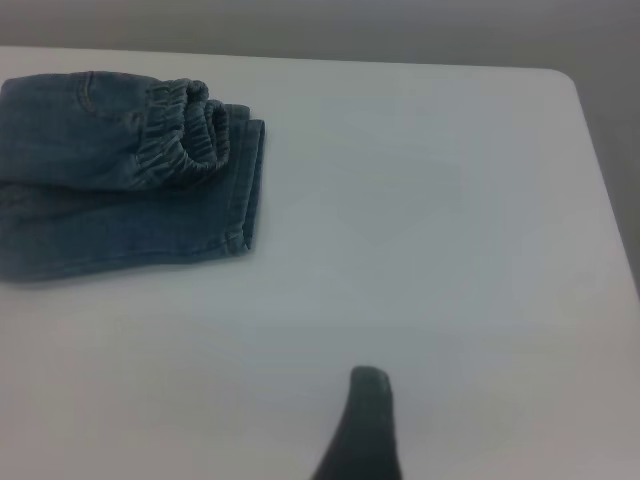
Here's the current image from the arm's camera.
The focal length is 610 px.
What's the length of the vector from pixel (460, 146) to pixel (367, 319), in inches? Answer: approximately 9.8 in
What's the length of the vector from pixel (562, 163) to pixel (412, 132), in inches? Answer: approximately 6.4 in
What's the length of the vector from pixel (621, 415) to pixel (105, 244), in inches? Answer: approximately 18.2 in
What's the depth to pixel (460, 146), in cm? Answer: approximately 67.2 cm
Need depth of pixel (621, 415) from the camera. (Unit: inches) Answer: approximately 19.3 in
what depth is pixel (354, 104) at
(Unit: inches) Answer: approximately 28.1 in
